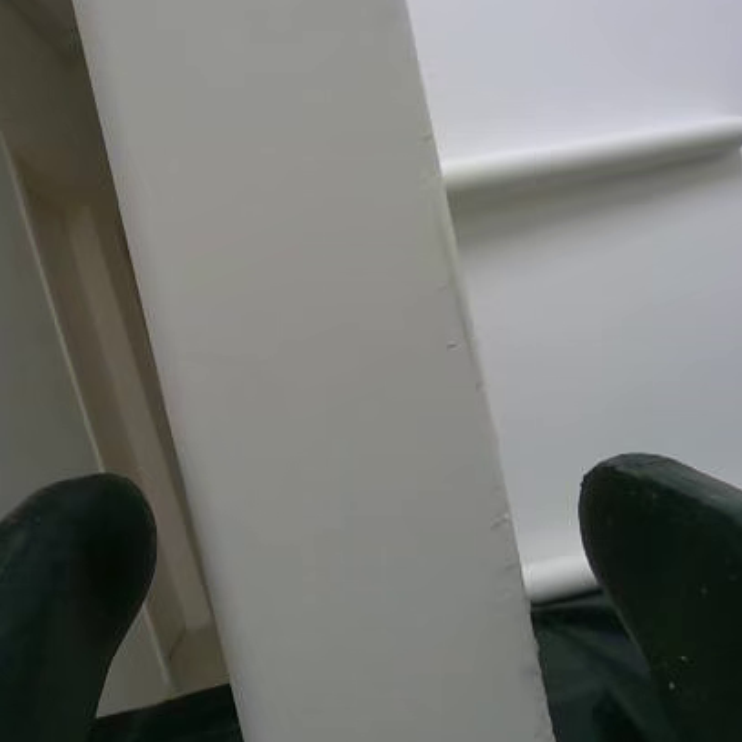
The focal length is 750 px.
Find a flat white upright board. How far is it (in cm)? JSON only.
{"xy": [303, 391], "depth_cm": 11.1}
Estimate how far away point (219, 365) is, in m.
0.110
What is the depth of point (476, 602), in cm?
11.0
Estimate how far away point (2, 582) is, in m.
0.067
